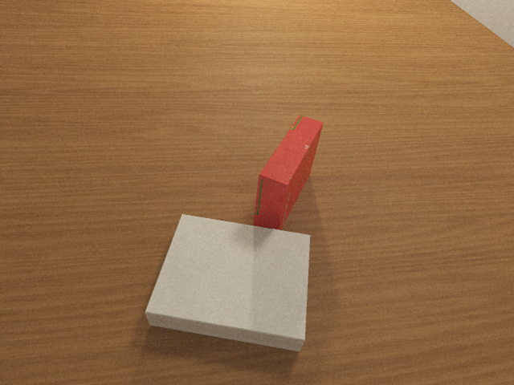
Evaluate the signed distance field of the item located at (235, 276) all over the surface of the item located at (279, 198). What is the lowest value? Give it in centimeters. 1.0 centimetres
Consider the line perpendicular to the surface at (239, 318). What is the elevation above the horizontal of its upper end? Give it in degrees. 90°
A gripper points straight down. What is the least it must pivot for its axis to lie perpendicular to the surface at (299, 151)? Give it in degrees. 1°
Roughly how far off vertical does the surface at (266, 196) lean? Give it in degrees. 0°
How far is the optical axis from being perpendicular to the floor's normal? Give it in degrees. 47°
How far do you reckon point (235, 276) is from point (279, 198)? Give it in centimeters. 8.9 centimetres
